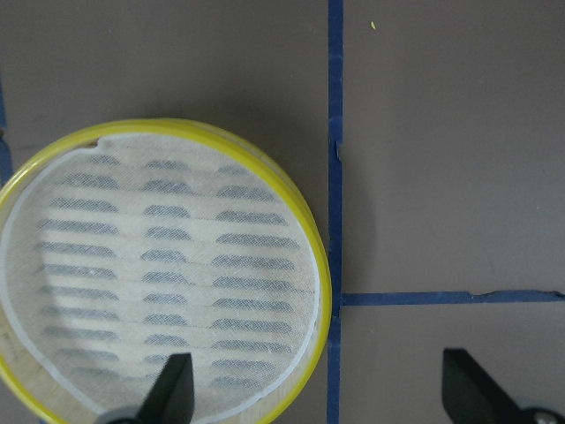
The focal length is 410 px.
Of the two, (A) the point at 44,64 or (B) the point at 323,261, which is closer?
(B) the point at 323,261

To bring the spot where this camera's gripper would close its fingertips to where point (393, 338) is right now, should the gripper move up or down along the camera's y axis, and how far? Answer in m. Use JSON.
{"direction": "down", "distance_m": 0.042}

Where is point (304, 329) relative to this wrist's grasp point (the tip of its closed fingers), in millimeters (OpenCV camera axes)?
(2, 25, 126)

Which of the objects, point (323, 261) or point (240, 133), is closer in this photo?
point (323, 261)

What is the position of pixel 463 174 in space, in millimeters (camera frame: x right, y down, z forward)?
(129, -27, 296)

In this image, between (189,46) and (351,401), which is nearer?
(189,46)

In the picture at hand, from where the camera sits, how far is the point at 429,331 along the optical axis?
322mm

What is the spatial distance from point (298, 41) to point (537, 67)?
0.542 ft

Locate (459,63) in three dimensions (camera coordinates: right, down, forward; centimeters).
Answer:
(12.0, -10.2, 28.1)

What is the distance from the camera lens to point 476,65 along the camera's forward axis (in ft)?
0.922

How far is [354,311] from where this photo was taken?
1.043ft

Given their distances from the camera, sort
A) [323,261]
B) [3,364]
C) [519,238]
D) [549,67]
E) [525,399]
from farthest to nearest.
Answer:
1. [525,399]
2. [519,238]
3. [549,67]
4. [3,364]
5. [323,261]

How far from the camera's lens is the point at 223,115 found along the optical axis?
0.287 m

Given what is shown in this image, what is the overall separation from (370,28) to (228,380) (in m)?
0.265

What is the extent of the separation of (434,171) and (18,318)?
0.305 meters

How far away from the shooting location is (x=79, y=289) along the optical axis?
284mm

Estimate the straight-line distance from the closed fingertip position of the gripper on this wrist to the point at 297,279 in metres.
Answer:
0.124

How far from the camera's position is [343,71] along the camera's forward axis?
0.282 meters

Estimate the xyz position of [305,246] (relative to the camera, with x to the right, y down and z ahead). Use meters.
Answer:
(0.014, 0.023, 0.277)

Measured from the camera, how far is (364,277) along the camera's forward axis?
31.2 centimetres

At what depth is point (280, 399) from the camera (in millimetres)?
285

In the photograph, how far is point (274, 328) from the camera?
29.1 centimetres

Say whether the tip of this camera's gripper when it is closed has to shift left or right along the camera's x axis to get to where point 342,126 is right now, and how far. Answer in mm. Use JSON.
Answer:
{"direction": "right", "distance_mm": 29}

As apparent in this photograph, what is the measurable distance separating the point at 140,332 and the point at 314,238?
5.83 inches

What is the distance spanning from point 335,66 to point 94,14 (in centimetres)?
16.6

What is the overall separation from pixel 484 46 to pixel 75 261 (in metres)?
0.314

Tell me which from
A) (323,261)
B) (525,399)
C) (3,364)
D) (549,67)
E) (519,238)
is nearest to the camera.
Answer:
(323,261)
